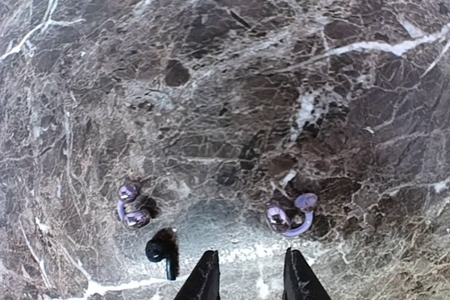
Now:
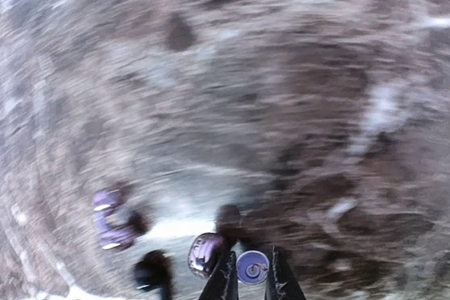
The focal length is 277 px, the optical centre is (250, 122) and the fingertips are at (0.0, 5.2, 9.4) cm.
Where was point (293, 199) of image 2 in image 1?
[258, 174]
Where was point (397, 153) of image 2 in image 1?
[319, 137]
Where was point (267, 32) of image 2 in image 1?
[230, 70]
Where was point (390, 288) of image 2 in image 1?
[339, 237]
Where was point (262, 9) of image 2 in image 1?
[226, 56]
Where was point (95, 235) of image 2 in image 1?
[117, 225]
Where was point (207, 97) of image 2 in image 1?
[195, 113]
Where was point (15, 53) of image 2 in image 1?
[42, 91]
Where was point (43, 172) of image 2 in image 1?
[72, 180]
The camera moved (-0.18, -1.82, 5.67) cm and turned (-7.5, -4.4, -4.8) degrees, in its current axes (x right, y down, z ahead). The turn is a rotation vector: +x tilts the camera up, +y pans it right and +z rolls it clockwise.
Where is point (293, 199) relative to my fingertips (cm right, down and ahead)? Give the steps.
Same point in image 1: (258, 174)
Lens distortion: small
Without the rotation = (258, 174) rotated by (7.5, 4.4, 4.8) degrees = (276, 139)
Parallax in y = 139 - 199 = -60 px
Pixels from centre = 139 - 122 = 17 px
Depth = (focal length × move down - pixels from centre × move ahead) / parallax = (277 × (-1.82) - 17 × 5.67) / (-60) = (-504.14 - 96.39) / (-60) = -600.53 / (-60) = 10.0 cm
Right of the camera = (x - centre x) × depth / focal length = (293 - 250) × 10.0 / 277 = 1.6 cm
Down from the camera = (y - centre y) × depth / focal length = (199 - 122) × 10.0 / 277 = 2.8 cm
Offset = (right, down, depth) - fingertips = (1.6, 2.8, 10.0) - (0.0, 5.2, 9.4) = (1.6, -2.4, 0.6) cm
Between the fingers? no
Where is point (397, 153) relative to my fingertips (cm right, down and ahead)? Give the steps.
Same point in image 1: (319, 137)
Lens distortion: too large to triangulate
Depth by eye ≈ 8.6 cm
Right of the camera ≈ 5.1 cm
Down from the camera ≈ 1.1 cm
Offset = (right, down, depth) - fingertips = (5.1, 1.1, 8.6) - (0.0, 5.2, 9.4) = (5.1, -4.1, -0.8) cm
Between the fingers? no
